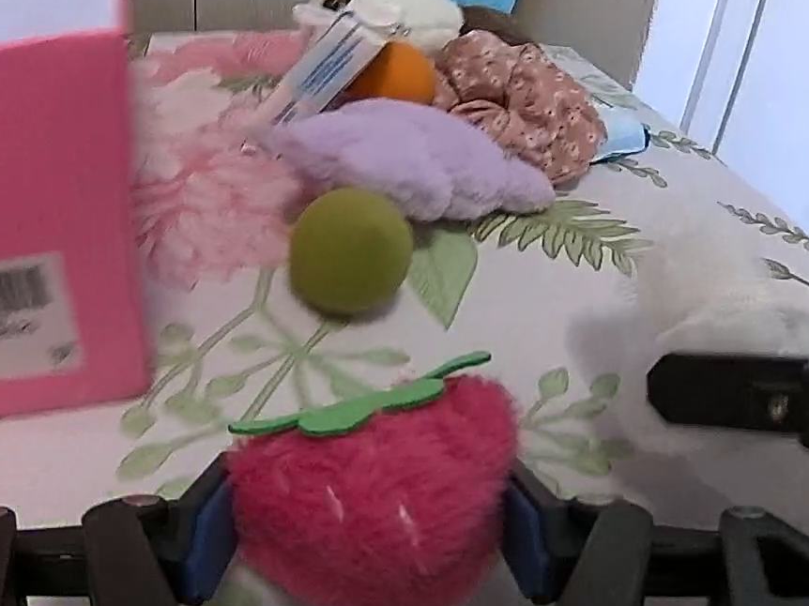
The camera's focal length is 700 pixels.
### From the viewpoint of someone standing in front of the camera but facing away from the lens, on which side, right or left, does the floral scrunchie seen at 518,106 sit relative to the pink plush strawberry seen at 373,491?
right

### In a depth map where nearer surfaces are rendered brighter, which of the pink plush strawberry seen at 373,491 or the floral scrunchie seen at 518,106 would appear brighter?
the pink plush strawberry

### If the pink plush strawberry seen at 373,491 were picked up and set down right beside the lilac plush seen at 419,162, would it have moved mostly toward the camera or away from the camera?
away from the camera

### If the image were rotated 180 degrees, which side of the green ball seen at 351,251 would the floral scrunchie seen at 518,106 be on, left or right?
left

